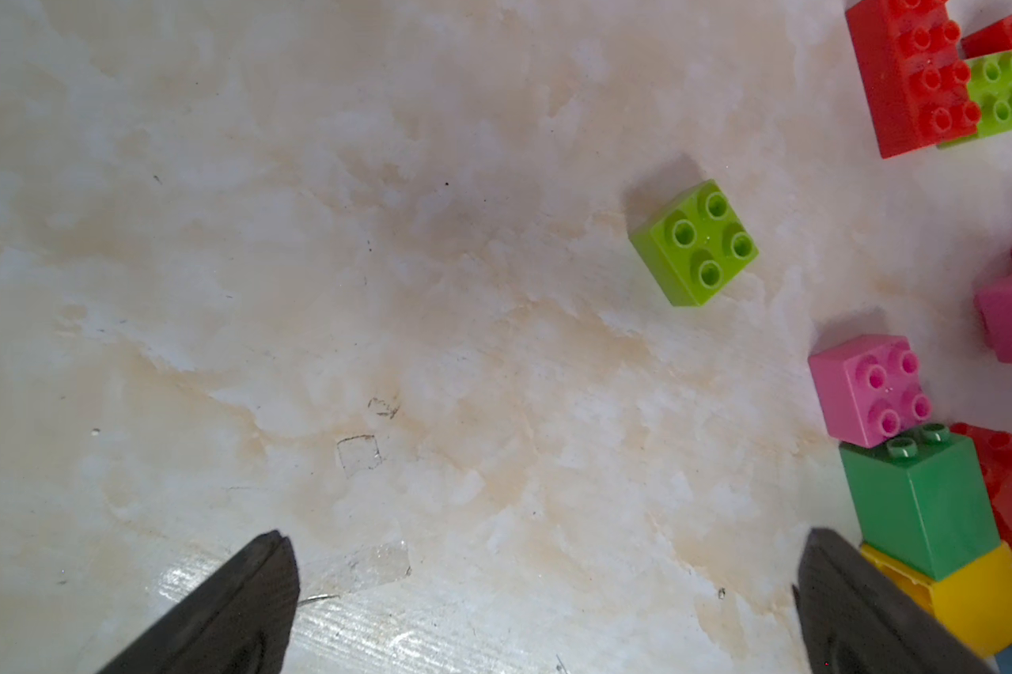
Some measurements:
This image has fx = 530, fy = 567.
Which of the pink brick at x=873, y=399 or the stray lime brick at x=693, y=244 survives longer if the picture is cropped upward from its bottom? the stray lime brick
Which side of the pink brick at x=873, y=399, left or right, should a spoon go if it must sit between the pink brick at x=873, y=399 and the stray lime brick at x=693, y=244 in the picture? left
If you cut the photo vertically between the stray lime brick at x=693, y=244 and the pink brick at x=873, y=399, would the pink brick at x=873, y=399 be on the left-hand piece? no
